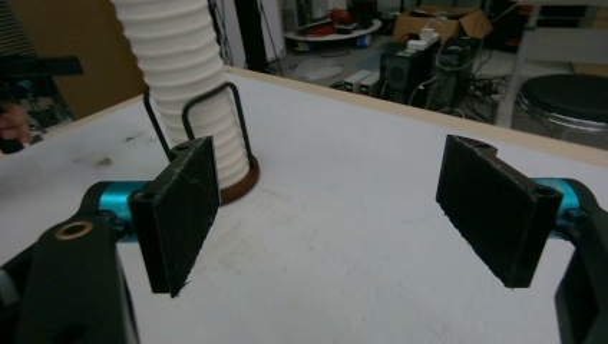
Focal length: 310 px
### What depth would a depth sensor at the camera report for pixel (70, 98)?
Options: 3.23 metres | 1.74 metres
1.74 metres

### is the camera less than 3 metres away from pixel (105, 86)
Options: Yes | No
Yes

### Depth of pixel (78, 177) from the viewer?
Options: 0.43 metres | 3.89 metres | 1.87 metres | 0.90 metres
0.43 metres

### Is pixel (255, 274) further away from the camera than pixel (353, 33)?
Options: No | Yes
No

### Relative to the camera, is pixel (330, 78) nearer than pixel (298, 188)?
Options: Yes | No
No

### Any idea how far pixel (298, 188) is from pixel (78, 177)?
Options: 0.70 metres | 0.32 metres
0.32 metres

